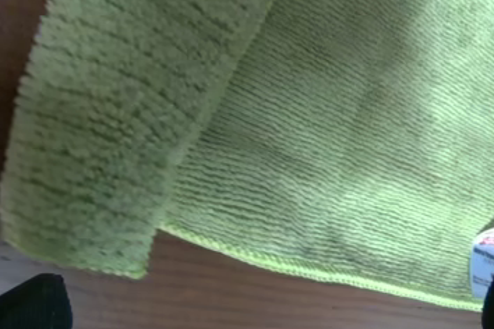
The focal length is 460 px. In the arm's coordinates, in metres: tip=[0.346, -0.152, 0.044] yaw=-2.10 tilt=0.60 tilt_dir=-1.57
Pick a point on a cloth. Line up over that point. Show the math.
Cloth: pixel (318, 67)
Going straight down, the gripper lands at: (187, 224)
Gap right in the picture ≈ 0.051 m
Gap up in the picture ≈ 0.046 m
Picture right, in the arm's axes = (cos(yaw), sin(yaw)) = (cos(-2.10), sin(-2.10)) = (-0.505, -0.863)
Picture up, in the arm's axes = (-sin(yaw), cos(yaw)) = (0.863, -0.505)
Move = gap right × picture right + gap up × picture up = 0.051 × (-0.505, -0.863) + 0.046 × (0.863, -0.505) = (0.014, -0.067) m
New position = tip + move = (0.346, -0.152) + (0.014, -0.067) = (0.360, -0.219) m
Distance to move = √(0.014² + (-0.067)²) = 0.068 m
Lined up before moving (within 0.02 m)? 0.068 ≥ 0.02, so no
